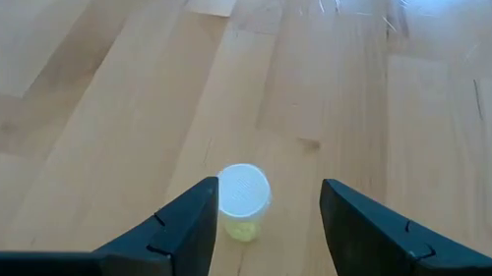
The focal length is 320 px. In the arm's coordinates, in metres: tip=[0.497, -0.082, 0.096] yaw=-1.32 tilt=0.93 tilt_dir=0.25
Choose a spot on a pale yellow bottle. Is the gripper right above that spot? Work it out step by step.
Pale yellow bottle: pixel (244, 185)
Where the gripper would land: (259, 258)
Offset right in the picture ≈ -0.010 m
Offset up in the picture ≈ 0.019 m
Picture right, in the arm's axes = (cos(yaw), sin(yaw)) = (cos(-1.32), sin(-1.32)) = (0.248, -0.969)
Picture up, in the arm's axes = (-sin(yaw), cos(yaw)) = (0.969, 0.248)
Move = offset right · picture right + offset up · picture up = -0.010 · (0.248, -0.969) + 0.019 · (0.969, 0.248) = (0.016, 0.014) m
Goal = tip + move = (0.497, -0.082) + (0.016, 0.014) = (0.513, -0.068) m
Length of the move = √(0.016² + 0.014²) = 0.021 m
Lined up (within 0.02 m)? 0.021 ≥ 0.02, so no
